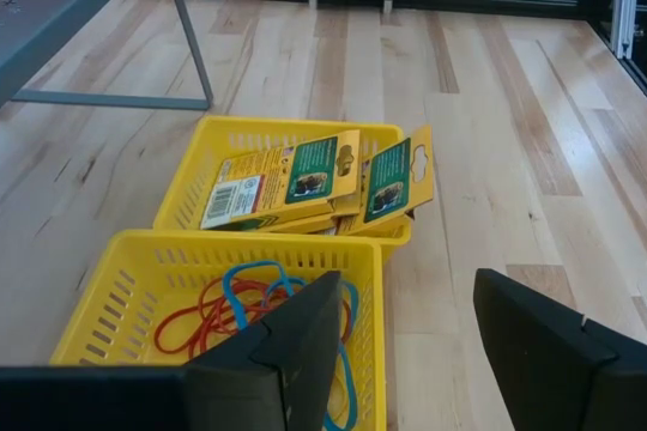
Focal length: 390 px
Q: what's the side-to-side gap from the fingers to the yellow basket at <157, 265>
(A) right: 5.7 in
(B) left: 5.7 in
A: B
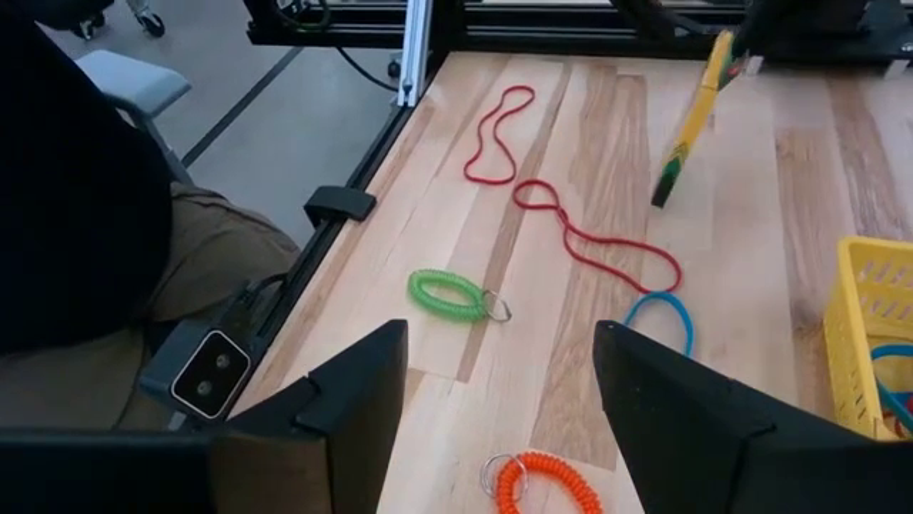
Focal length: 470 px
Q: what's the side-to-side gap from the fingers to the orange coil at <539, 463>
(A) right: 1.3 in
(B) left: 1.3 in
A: A
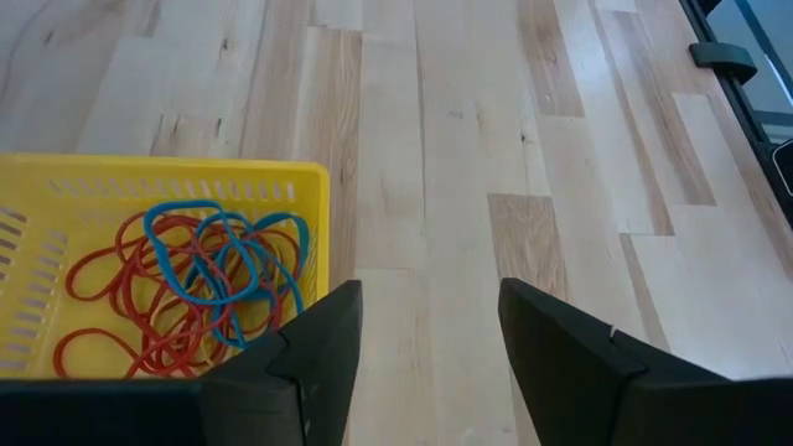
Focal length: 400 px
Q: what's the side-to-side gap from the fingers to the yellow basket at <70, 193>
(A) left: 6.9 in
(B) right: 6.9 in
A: A
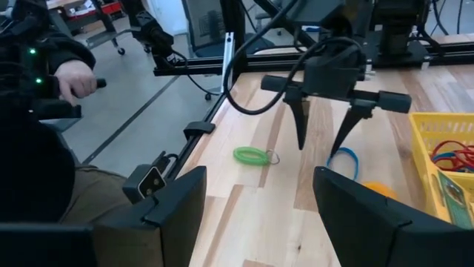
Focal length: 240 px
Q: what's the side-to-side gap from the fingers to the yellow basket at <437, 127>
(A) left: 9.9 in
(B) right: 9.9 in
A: B
